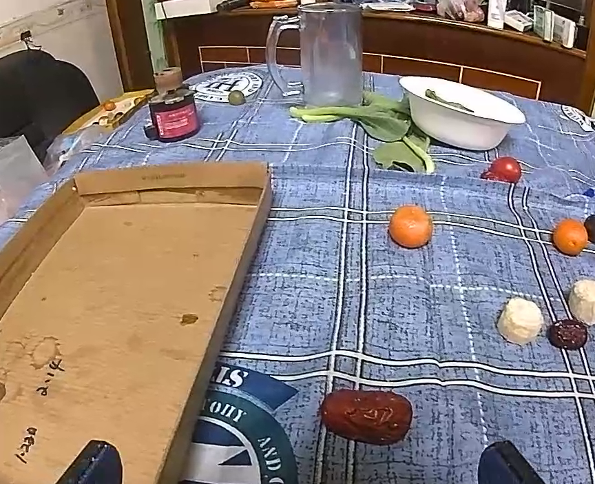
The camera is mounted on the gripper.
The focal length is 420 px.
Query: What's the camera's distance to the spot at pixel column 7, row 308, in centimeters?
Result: 28.2 centimeters
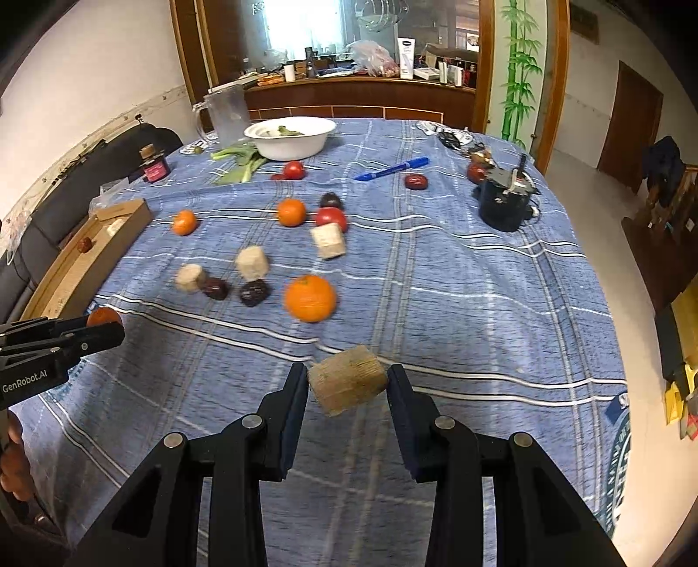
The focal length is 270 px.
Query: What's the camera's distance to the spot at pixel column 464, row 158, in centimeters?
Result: 37.4 centimeters
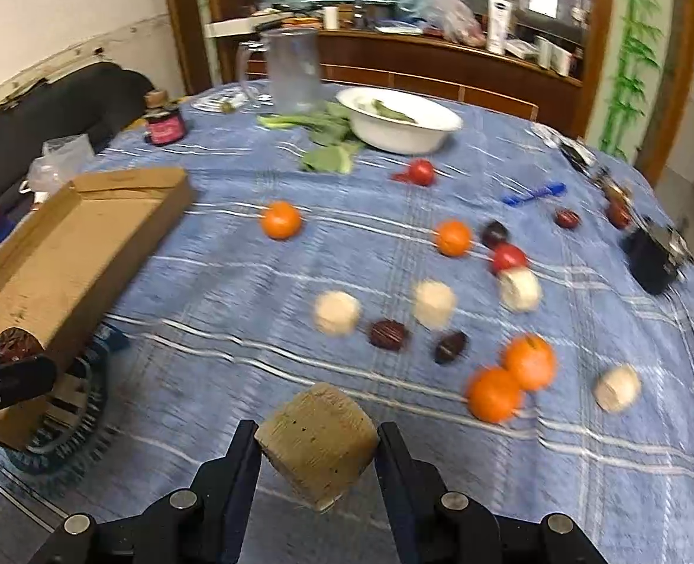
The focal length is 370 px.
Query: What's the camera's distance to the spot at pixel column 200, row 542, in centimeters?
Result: 5.8 centimeters
